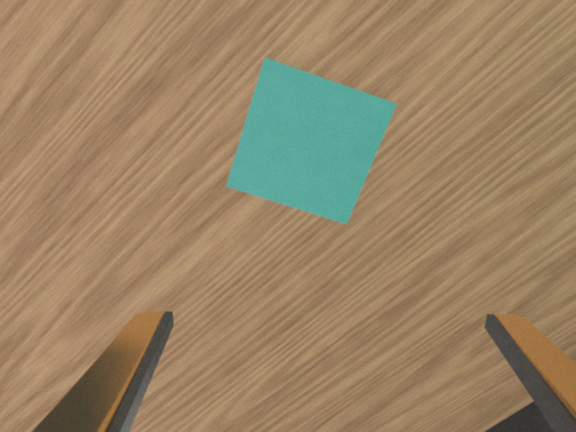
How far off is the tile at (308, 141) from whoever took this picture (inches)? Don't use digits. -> fifteen inches
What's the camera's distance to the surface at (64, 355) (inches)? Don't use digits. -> eighteen inches
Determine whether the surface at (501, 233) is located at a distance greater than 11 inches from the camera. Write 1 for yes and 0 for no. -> 1
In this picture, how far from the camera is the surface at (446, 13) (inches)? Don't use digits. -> thirteen inches
